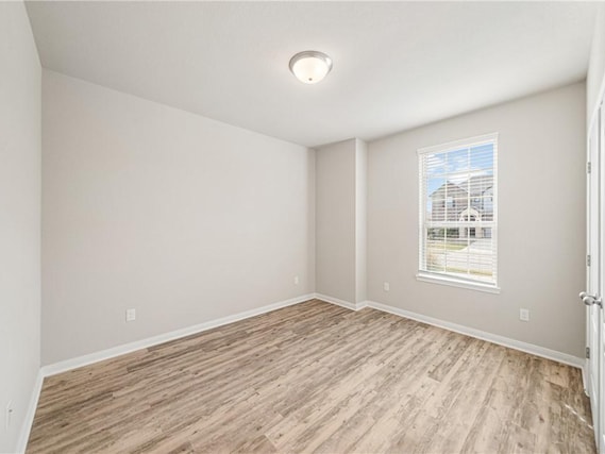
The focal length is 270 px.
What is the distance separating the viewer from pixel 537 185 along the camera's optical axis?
2.80m

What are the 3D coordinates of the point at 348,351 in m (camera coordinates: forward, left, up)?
(2.92, -0.50, -1.35)

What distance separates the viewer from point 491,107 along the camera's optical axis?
312cm

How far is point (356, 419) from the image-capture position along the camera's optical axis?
6.26ft

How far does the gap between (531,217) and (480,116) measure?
51.8 inches

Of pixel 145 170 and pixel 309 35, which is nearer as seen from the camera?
pixel 309 35

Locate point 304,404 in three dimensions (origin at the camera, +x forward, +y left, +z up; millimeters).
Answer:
(2066, -20, -1361)

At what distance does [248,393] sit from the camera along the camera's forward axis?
86.9 inches

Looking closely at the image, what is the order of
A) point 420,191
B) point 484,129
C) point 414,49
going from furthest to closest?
point 420,191, point 484,129, point 414,49

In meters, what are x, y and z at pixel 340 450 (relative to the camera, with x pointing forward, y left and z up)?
(1.64, -0.24, -1.36)

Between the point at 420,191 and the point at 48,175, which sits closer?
the point at 48,175

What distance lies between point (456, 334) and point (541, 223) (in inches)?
62.2

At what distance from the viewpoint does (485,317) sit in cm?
318

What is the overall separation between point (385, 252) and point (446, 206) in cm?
111

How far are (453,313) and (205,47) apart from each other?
3920mm

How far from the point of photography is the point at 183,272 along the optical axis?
131 inches

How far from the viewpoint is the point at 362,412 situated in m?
1.98

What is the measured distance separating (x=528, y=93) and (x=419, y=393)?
3136 millimetres

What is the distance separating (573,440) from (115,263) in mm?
3953

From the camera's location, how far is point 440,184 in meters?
3.64

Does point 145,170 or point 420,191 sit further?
point 420,191

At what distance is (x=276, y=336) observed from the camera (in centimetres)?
330

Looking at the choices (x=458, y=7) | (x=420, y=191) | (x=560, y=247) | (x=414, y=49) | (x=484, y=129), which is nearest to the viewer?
(x=458, y=7)
